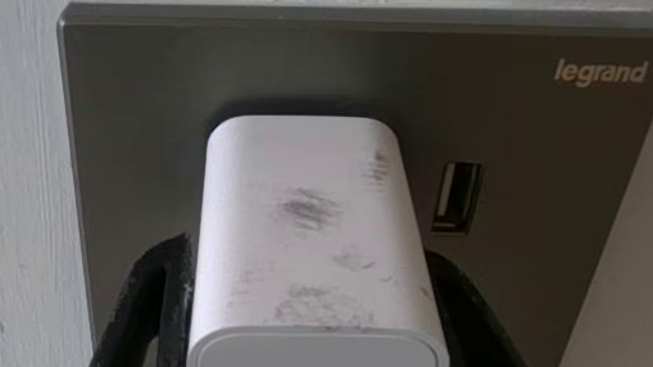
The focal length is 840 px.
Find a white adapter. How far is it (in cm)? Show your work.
Pixel: (317, 341)
Endpoints: (187, 354), (445, 354)
Apparent span = 445 - 187 = 258 px
Physical span ~ 2.9 cm
Depth = focal length * physical span / apparent span = 840 * 2.9 / 258 = 9.4 cm
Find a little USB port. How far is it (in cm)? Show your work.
Pixel: (459, 181)
Endpoints: (448, 234), (465, 162)
Apparent span = sqrt((465 - 448)**2 + (234 - 162)**2) = 74 px
Physical span ~ 1.2 cm
Depth = focal length * physical span / apparent span = 840 * 1.2 / 74 = 13.6 cm
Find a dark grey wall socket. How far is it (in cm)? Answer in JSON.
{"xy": [511, 91], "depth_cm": 11.8}
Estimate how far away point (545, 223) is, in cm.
13.2
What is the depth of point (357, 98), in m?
0.12
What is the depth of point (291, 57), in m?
0.12
